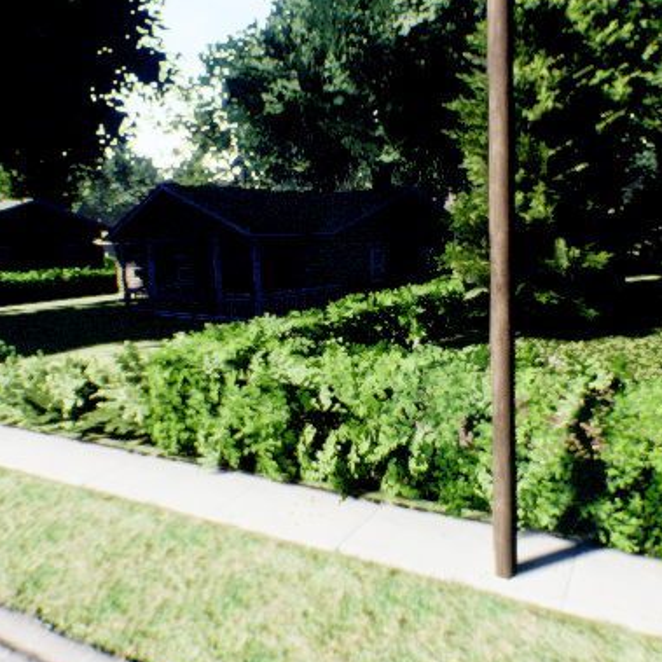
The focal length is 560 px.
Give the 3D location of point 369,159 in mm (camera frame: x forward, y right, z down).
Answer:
(35134, 2628, -10915)

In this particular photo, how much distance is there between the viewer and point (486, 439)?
19.1ft

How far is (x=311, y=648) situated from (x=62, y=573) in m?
2.83

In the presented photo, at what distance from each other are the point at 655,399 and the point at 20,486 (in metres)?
7.95

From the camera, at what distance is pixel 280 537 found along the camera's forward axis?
6152mm

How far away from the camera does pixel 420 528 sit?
19.9 ft

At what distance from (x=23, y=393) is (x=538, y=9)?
15.6 metres

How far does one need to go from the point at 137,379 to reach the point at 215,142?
63090mm

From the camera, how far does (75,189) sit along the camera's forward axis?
54647mm

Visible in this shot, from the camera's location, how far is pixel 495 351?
4.75 metres

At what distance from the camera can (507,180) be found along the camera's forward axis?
14.6ft

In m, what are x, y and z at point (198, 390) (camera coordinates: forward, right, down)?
(8.09, -1.80, 0.82)

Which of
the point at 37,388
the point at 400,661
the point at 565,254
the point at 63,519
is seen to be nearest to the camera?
the point at 400,661

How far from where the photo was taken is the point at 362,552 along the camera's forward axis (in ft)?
18.7

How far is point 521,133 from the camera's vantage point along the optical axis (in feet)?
49.0

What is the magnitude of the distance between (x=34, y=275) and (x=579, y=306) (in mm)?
33825

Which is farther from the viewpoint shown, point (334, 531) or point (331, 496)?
point (331, 496)

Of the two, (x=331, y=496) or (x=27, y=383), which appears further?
(x=27, y=383)

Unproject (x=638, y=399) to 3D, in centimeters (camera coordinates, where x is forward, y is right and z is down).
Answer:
(507, 295, 65)

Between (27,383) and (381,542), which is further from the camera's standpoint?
(27,383)

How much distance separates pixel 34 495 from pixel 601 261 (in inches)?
555

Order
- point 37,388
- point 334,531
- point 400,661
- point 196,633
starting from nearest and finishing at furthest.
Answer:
1. point 400,661
2. point 196,633
3. point 334,531
4. point 37,388

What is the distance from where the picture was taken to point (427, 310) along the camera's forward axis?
15.3 meters
